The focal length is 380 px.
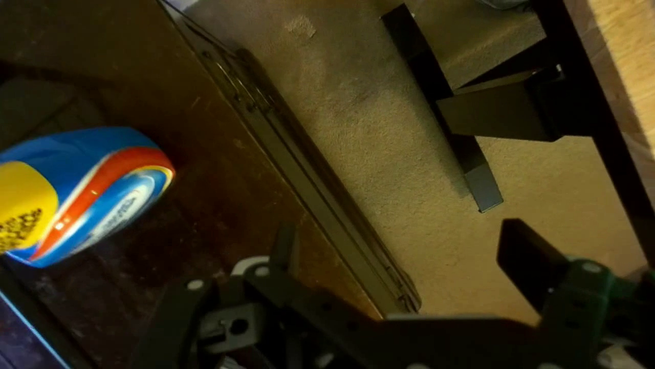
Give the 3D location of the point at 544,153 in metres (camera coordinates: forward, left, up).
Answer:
(1.175, -0.671, 0.104)

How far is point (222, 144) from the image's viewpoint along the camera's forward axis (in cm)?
38.5

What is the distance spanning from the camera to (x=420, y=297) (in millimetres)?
1210

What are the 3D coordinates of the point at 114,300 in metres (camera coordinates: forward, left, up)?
(0.415, 0.239, -0.125)

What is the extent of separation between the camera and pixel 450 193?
1.193 metres

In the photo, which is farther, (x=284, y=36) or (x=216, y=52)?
(x=284, y=36)

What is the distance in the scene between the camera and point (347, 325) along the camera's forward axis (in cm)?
8.5

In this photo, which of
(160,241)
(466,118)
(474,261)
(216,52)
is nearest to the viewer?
(160,241)

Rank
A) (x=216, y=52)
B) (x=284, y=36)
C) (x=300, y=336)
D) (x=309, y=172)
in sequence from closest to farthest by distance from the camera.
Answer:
(x=300, y=336) → (x=216, y=52) → (x=309, y=172) → (x=284, y=36)

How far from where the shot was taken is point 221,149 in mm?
387

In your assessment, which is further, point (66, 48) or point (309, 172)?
point (309, 172)

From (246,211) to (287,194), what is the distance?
4.7 cm

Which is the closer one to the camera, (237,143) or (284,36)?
(237,143)

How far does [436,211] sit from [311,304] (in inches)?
45.80

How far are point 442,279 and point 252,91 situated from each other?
0.880m

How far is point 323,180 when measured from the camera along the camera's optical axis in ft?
3.069

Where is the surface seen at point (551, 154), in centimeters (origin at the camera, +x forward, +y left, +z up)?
(117.6, -69.4, 10.1)

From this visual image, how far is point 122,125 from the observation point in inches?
15.05

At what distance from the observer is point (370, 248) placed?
952mm

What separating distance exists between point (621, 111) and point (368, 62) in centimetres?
83.5

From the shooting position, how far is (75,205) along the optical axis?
256 mm

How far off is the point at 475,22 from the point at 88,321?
1152mm

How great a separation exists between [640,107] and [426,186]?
84.0cm
